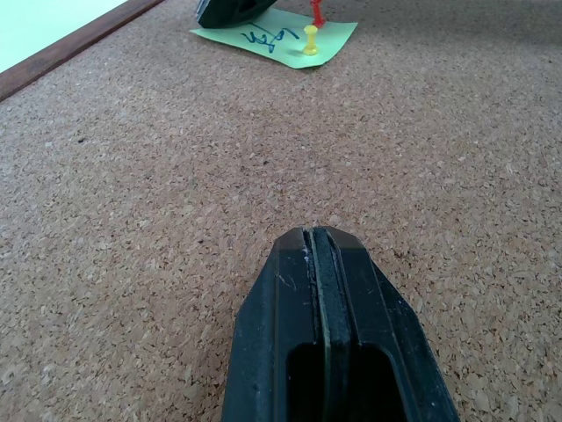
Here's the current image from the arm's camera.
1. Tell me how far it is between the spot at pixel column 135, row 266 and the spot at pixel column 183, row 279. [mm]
17 millimetres
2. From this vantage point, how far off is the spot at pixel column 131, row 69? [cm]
17.6 centimetres
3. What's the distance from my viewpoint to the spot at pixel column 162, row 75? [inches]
6.8 inches
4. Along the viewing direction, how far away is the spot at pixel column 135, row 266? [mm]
107 millimetres
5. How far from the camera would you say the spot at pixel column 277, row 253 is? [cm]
7.9 centimetres
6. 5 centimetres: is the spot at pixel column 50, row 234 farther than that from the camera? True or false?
true
